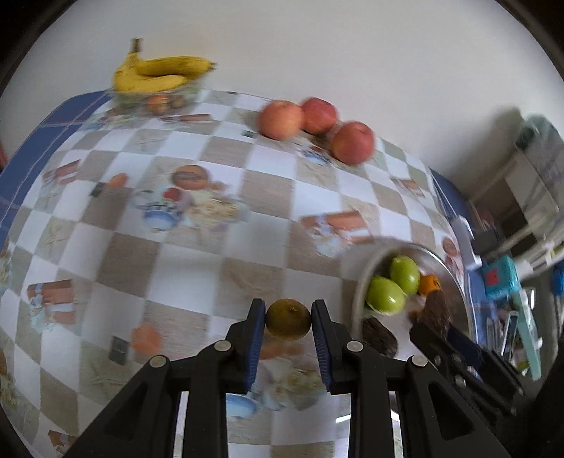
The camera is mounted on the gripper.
**Question:** Which of these is closer to the viewer: the spot at pixel (240,205) or the spot at pixel (447,117)? Answer in a sentence.
**Answer:** The spot at pixel (240,205) sits closer.

**Question:** does the camera sit more than 0.6 metres from the spot at pixel (321,120)
**Answer:** nope

**Question:** Guess how far the spot at pixel (210,196) is from the lens. Tell me briefly.
**Answer:** Roughly 0.237 metres from the viewpoint.

**Question:** Estimate the distance between the camera and the spot at pixel (406,263). Tell me briefly.
**Answer:** 0.232 metres from the camera.

**Question:** Does the camera see the spot at pixel (160,296) at a greater distance than the spot at pixel (118,138)?
**Answer:** nope

**Question:** What is the distance between the spot at pixel (210,196) and the spot at pixel (240,205), measured point to point? Answer in a sentence.
**Answer:** I get 0.038 metres.

